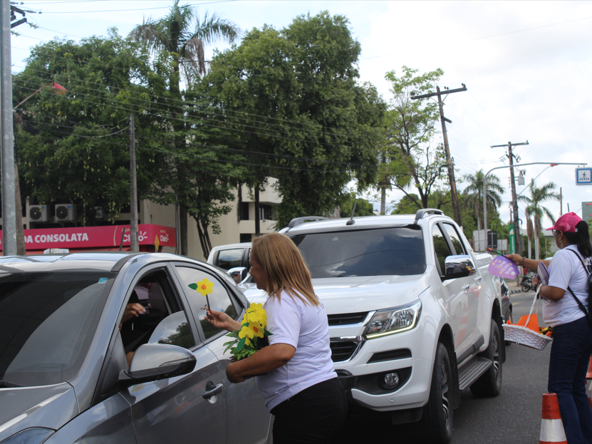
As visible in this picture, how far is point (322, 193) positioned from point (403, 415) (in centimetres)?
2680

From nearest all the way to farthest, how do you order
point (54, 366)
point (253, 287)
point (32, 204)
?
point (54, 366) < point (253, 287) < point (32, 204)

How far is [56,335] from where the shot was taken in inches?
97.7

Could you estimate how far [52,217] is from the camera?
37188 millimetres

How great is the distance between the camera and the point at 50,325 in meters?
2.54

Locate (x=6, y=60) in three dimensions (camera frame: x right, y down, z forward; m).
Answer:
(-6.17, -3.44, 12.44)

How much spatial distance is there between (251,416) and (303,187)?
28.0 metres

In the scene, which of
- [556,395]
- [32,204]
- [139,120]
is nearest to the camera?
[556,395]

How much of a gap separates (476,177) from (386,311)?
6168 centimetres

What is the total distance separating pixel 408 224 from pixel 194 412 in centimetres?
373

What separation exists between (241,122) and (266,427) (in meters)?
26.5

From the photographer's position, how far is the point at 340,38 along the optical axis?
31117 mm

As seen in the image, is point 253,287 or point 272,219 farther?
point 272,219

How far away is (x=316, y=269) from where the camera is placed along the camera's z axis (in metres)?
5.91

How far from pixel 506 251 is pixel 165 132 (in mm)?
33079

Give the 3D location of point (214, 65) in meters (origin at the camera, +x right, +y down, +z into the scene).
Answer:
(-4.18, -7.96, 29.92)

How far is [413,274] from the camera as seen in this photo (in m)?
5.38

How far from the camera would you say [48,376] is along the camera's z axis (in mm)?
2262

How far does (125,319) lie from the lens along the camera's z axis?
3.01 meters

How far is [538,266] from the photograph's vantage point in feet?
16.4

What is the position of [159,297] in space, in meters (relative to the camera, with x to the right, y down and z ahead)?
(-0.80, 0.44, 3.41)

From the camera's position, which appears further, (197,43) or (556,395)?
(197,43)

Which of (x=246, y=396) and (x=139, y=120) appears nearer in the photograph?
(x=246, y=396)
